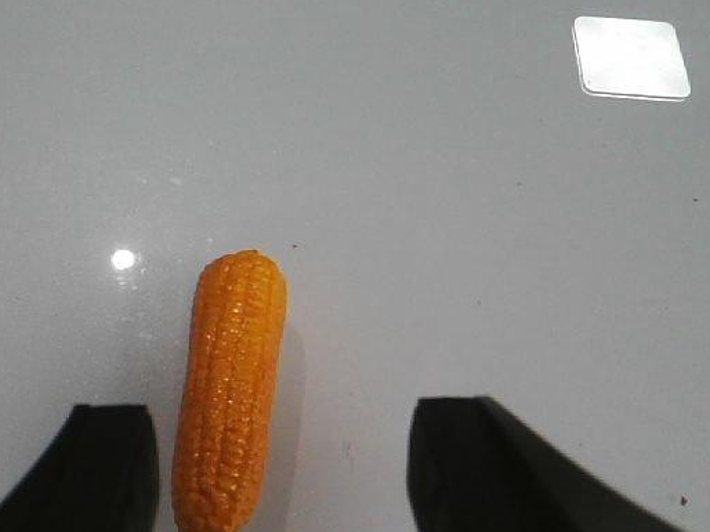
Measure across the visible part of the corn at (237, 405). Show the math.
Actual size ≈ 3.9 cm
Edges: (182, 399), (271, 410)
Size in the image = √((271 - 182)² + (410 - 399)²) = 90 px
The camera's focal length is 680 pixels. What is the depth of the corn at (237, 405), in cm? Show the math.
Depth = focal length × actual size / size in the image = 680 × 3.9 / 90 = 29.5 cm
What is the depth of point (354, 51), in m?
0.45
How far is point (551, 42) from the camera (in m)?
0.45
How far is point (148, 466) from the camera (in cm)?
10.6
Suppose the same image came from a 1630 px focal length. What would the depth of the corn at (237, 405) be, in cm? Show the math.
Depth = focal length × actual size / size in the image = 1630 × 3.9 / 90 = 70.6 cm
